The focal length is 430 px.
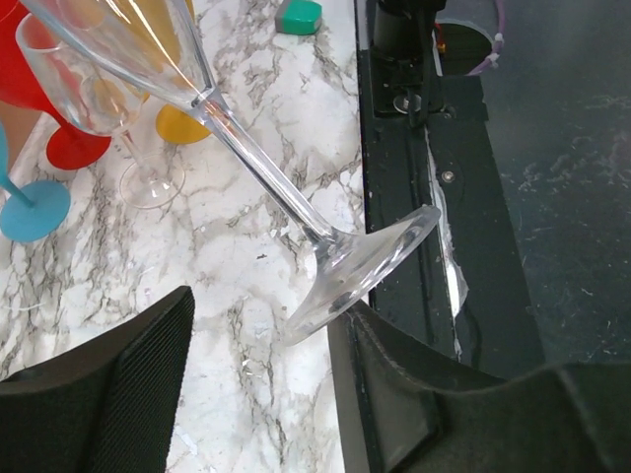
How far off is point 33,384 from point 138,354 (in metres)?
0.03

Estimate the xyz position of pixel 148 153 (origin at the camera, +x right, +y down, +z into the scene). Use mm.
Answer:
(-181, -90, 448)

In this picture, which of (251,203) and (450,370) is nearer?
(450,370)

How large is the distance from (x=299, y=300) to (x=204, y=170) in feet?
0.57

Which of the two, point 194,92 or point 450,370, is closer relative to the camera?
point 450,370

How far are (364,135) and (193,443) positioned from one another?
330 millimetres

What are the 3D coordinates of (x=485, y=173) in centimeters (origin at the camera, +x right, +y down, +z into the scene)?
(15.9, -5.9, 41.6)

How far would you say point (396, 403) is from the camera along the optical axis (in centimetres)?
6.9

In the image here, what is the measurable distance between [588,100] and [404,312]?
1.004 feet

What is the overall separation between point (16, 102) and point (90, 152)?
93 mm

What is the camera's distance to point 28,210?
41.1 cm

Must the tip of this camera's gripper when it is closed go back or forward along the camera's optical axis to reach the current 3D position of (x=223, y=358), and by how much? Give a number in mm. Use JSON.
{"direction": "forward", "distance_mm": 191}

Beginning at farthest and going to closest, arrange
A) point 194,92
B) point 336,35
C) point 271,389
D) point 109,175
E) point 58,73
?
point 336,35 > point 109,175 > point 271,389 > point 58,73 > point 194,92

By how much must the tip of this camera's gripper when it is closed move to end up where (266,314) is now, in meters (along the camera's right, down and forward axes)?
(-0.022, 0.045, 0.209)

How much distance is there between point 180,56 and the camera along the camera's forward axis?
14.6 centimetres

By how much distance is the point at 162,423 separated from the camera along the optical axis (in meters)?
0.11

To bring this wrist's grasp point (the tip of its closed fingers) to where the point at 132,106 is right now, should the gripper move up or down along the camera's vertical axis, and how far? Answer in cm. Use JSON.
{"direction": "up", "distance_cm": 12.2}

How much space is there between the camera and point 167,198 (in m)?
0.42

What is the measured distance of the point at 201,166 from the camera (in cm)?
43.7

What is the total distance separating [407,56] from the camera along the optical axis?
47.6cm

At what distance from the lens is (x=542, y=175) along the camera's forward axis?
41.4 cm

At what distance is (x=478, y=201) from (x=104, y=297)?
350 millimetres

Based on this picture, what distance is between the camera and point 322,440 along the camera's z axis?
308 mm

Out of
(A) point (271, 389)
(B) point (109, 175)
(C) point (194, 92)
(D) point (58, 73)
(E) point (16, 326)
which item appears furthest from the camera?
(B) point (109, 175)

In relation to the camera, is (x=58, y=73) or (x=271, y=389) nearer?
(x=58, y=73)

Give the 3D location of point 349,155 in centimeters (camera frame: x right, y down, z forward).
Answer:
(3.3, -8.2, 43.6)

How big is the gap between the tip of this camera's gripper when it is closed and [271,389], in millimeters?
204
